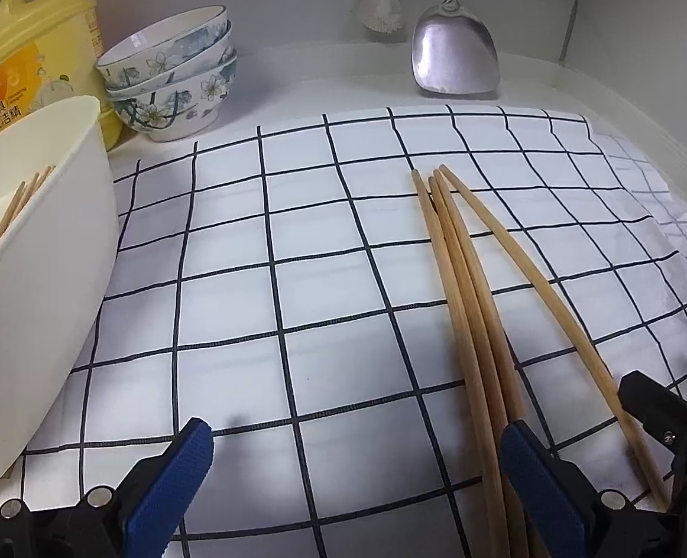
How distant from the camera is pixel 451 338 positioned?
5.74 inches

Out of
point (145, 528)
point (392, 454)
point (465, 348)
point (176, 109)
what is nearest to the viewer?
point (145, 528)

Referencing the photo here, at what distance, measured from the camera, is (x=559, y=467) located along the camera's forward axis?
69 millimetres

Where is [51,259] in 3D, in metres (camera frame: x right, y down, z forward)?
(-0.111, -0.011, 0.105)

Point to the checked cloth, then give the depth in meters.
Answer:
(298, 281), 0.167 meters

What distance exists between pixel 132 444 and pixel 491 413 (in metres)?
0.141

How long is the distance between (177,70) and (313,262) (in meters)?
0.188

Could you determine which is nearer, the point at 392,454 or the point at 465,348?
the point at 392,454

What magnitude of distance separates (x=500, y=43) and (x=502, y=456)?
0.467 metres

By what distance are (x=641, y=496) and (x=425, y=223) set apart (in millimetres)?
174

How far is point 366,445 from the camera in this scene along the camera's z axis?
11.8cm

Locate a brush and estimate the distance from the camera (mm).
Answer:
(381,15), 302 mm

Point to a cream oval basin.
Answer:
[2,304]

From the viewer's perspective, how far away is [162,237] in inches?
7.51

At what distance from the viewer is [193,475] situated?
0.282 feet

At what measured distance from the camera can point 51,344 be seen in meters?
0.110

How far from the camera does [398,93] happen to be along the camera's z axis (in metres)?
0.327

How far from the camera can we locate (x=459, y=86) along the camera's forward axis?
0.306 metres

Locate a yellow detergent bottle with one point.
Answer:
(32, 44)

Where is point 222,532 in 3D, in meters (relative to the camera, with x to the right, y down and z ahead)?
(-0.042, 0.084, 0.096)

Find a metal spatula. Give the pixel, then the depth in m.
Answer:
(455, 50), 0.278 m

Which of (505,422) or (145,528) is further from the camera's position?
(505,422)
